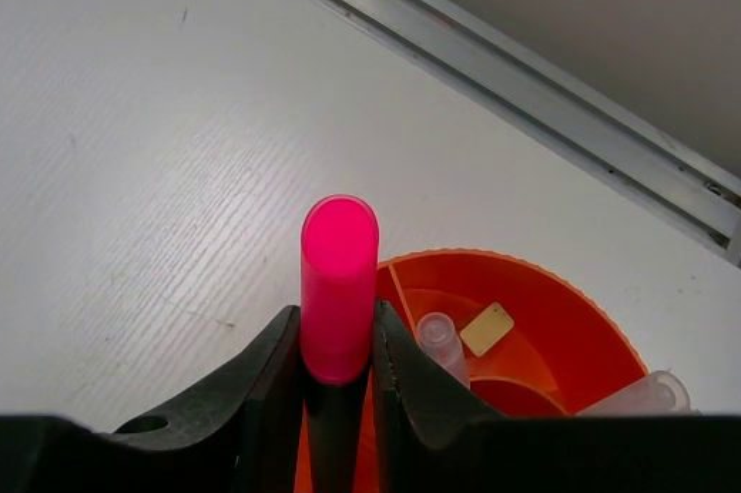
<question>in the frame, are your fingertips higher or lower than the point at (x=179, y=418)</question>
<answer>higher</answer>
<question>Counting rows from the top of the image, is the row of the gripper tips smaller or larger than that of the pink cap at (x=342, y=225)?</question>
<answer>larger</answer>
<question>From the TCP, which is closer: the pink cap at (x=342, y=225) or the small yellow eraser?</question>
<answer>pink cap</answer>
